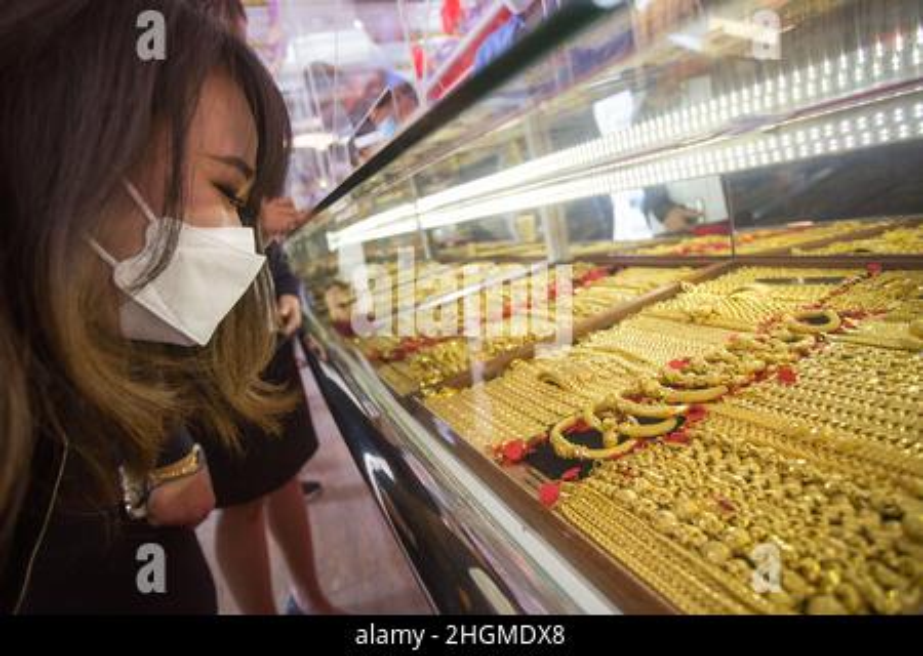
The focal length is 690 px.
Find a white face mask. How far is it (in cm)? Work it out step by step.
Position in the image: (183, 279)
Edge pixels: (119, 314), (255, 244)
Apparent size = √((255 − 119)² + (314 − 244)²) = 153 px
Physical size ≈ 10.7 cm
Distance = focal length × physical size ÷ apparent size = 690 × 10.7 ÷ 153 = 48.3 cm
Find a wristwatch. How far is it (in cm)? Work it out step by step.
Position in the image: (156, 480)
Edge pixels: (124, 501), (204, 452)
Apparent size = √((204 − 124)² + (501 − 452)²) = 94 px
Physical size ≈ 7.4 cm
Distance = focal length × physical size ÷ apparent size = 690 × 7.4 ÷ 94 = 54.3 cm
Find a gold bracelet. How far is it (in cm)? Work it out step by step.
Position in the image: (179, 468)
Edge pixels: (148, 484), (204, 454)
Apparent size = √((204 − 148)² + (484 − 454)²) = 64 px
Physical size ≈ 5.5 cm
Distance = focal length × physical size ÷ apparent size = 690 × 5.5 ÷ 64 = 59.3 cm
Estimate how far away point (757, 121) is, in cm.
72.1
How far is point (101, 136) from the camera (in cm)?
36.6
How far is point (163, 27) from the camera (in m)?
0.39
